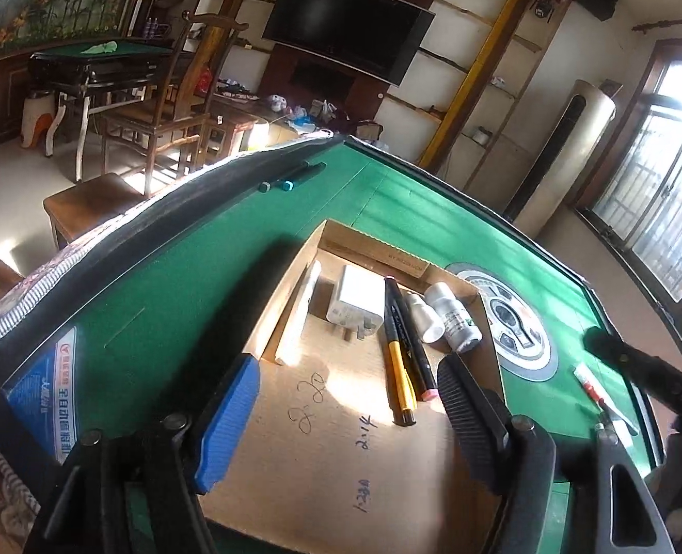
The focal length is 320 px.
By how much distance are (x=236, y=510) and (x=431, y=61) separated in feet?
8.56

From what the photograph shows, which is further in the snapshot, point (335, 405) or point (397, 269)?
point (397, 269)

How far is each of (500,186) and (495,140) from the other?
364mm

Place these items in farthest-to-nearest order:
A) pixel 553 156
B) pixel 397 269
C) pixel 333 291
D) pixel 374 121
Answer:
1. pixel 374 121
2. pixel 553 156
3. pixel 397 269
4. pixel 333 291

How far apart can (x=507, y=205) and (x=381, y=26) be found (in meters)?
1.67

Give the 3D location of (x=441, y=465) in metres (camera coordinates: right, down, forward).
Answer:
(0.075, 0.142, 0.200)

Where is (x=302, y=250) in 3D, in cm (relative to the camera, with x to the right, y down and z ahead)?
(-3.4, -2.4, 27.8)

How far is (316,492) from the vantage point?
0.16m

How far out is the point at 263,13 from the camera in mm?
1941

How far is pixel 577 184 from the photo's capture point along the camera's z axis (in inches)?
70.96

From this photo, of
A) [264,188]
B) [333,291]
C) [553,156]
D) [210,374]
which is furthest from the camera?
[553,156]

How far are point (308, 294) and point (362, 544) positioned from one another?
20.3 centimetres

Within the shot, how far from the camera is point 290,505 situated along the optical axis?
0.480 ft

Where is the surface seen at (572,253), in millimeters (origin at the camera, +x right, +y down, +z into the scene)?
(1494, -148, 1651)

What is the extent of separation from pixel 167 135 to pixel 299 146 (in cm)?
101.6

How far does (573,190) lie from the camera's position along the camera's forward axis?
6.013 feet

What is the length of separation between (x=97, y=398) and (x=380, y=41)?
99.21 inches

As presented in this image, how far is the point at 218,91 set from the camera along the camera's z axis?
2.20 metres

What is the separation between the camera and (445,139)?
85.62 inches

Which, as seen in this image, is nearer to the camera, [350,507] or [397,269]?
[350,507]

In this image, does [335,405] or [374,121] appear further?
[374,121]

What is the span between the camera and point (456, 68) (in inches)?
74.64

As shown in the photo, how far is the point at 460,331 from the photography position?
29.1cm
